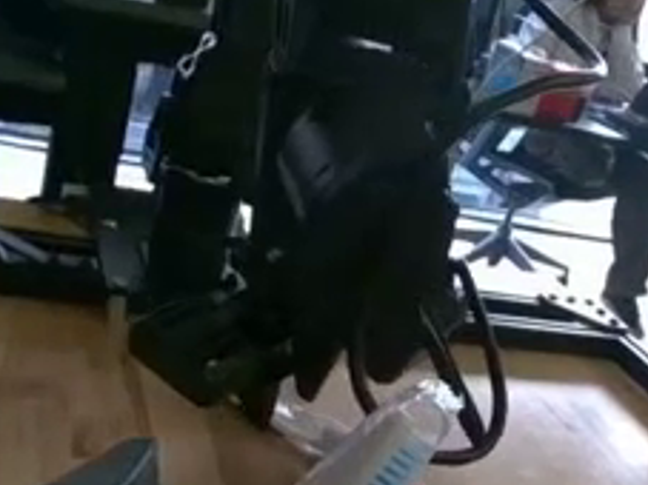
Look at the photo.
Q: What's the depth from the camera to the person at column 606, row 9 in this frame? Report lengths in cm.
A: 311.2
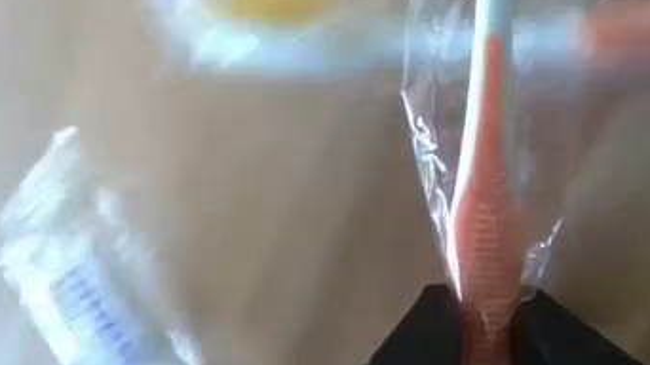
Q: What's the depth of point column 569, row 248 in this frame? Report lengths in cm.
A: 9.8
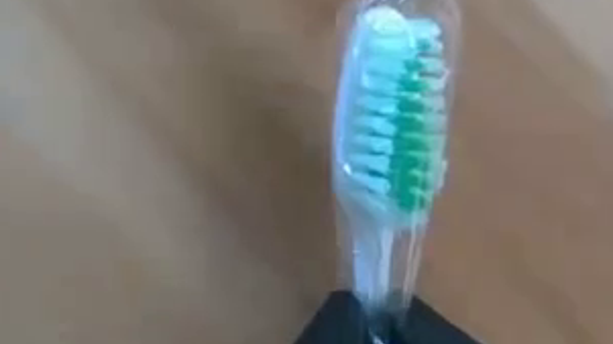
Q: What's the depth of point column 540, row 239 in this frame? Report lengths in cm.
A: 10.8
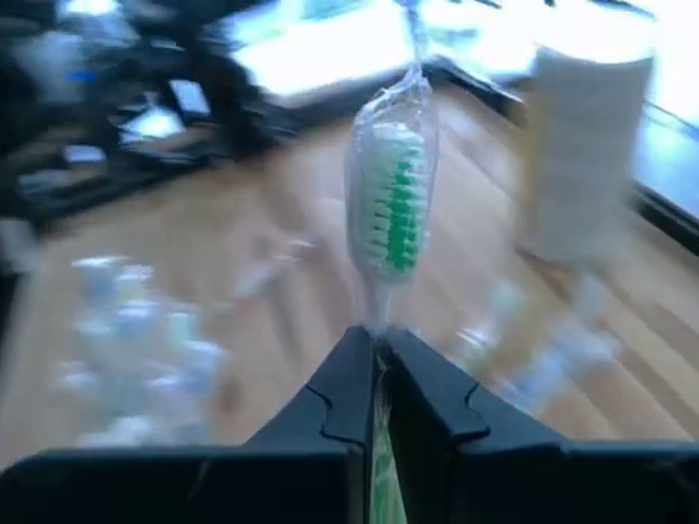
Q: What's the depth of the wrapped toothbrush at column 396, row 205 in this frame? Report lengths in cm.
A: 9.8
